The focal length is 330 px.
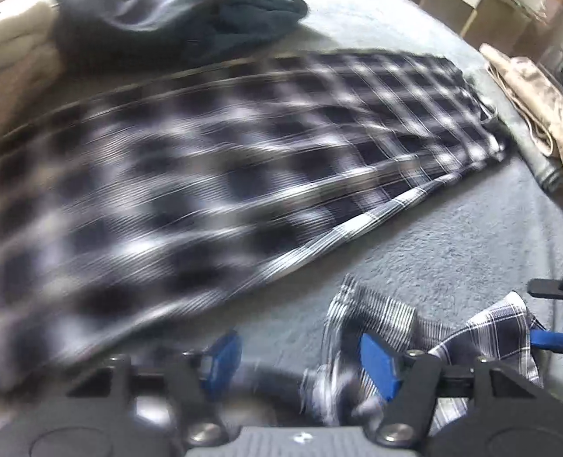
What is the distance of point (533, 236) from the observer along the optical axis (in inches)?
12.19

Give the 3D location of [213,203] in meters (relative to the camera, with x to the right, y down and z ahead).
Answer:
(-0.049, -0.019, 0.234)

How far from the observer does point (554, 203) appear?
36.1 cm

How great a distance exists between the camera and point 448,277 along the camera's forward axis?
25.6 cm

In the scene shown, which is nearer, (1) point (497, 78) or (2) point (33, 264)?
(2) point (33, 264)

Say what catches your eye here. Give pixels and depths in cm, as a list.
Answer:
- grey blanket [451,242]: 27.8 cm
- navy-and-white plaid shirt [229,167]: 25.6 cm
- beige patterned cloth [548,110]: 34.6 cm

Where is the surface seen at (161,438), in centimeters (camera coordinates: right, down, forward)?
(-2.6, 4.3, 5.4)

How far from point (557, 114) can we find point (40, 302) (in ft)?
2.098

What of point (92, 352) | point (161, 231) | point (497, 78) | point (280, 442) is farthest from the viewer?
point (497, 78)

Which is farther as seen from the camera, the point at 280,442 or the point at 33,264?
the point at 33,264

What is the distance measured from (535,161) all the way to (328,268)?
37.9cm

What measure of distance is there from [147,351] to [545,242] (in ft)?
1.432

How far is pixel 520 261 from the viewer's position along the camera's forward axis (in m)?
0.284

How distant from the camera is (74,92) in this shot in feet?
0.923

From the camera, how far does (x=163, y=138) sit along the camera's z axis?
0.258m

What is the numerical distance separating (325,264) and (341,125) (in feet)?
0.513

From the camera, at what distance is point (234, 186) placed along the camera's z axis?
0.248 m

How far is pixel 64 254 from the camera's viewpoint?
0.617 feet
